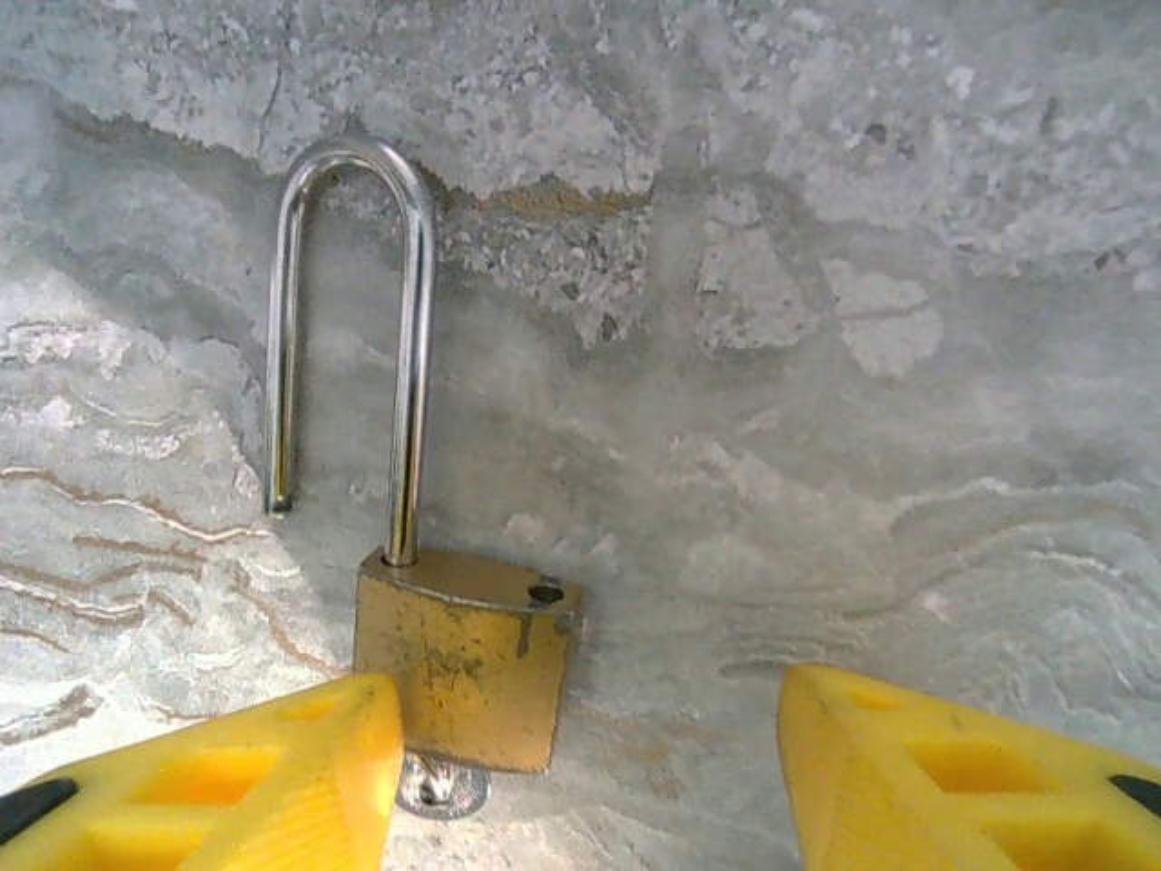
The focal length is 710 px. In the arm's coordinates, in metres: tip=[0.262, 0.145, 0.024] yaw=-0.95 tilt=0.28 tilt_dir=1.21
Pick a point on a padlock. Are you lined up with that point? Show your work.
Padlock: pixel (463, 663)
Where the gripper would land: (602, 660)
Offset right in the picture: about -0.017 m
Offset up in the picture: about 0.005 m
Picture right, in the arm's axes = (cos(yaw), sin(yaw)) = (cos(-0.95), sin(-0.95)) = (0.582, -0.813)
Picture up, in the arm's axes = (-sin(yaw), cos(yaw)) = (0.813, 0.582)
Move = offset right * picture right + offset up * picture up = -0.017 * (0.582, -0.813) + 0.005 * (0.813, 0.582) = (-0.006, 0.017) m
Target = tip + move = (0.262, 0.145) + (-0.006, 0.017) = (0.256, 0.162) m
Distance to move = sqrt((-0.006)^2 + 0.017^2) = 0.018 m
Lined up (within 0.02 m)? 0.018 < 0.02, so yes
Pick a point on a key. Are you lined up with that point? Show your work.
Key: pixel (441, 786)
Where the gripper would land: (602, 660)
Offset right in the picture: about -0.027 m
Offset up in the picture: about -0.025 m
Picture right, in the arm's axes = (cos(yaw), sin(yaw)) = (cos(-0.95), sin(-0.95)) = (0.582, -0.813)
Picture up, in the arm's axes = (-sin(yaw), cos(yaw)) = (0.813, 0.582)
Move = offset right * picture right + offset up * picture up = -0.027 * (0.582, -0.813) + (-0.025) * (0.813, 0.582) = (-0.036, 0.007) m
Target = tip + move = (0.262, 0.145) + (-0.036, 0.007) = (0.226, 0.152) m
Distance to move = sqrt((-0.036)^2 + 0.007^2) = 0.037 m
Lined up (within 0.02 m)? 0.037 >= 0.02, so no
